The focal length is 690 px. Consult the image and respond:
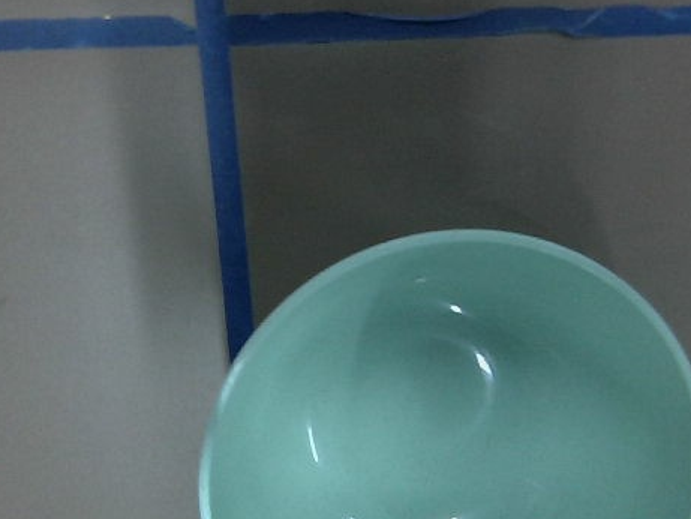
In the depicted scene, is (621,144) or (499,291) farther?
(621,144)

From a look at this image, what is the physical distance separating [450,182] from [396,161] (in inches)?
0.80

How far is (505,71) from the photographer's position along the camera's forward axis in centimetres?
23.9

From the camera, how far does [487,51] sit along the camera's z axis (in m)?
0.24

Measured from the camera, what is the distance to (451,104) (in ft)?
0.79

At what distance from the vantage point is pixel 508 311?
9.17 inches

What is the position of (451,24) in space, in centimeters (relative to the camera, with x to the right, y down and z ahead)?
(3.5, -7.8, 23.5)

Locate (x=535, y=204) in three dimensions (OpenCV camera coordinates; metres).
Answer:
(0.068, -0.019, 0.248)

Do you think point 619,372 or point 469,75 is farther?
point 469,75

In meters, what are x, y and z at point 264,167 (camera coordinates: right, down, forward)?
(-0.028, -0.031, 0.239)

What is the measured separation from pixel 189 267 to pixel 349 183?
0.06 metres

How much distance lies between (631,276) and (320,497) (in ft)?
0.46

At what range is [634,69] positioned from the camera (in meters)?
0.24

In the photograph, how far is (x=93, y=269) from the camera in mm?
241

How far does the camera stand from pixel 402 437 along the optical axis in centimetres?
24.8

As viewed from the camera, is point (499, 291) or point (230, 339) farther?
point (230, 339)

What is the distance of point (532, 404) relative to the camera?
24.4 centimetres

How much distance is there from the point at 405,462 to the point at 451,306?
6.0 centimetres

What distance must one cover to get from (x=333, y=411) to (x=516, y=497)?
0.07 meters

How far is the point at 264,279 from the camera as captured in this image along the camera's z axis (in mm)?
246

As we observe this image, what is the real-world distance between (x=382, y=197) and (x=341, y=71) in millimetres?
44
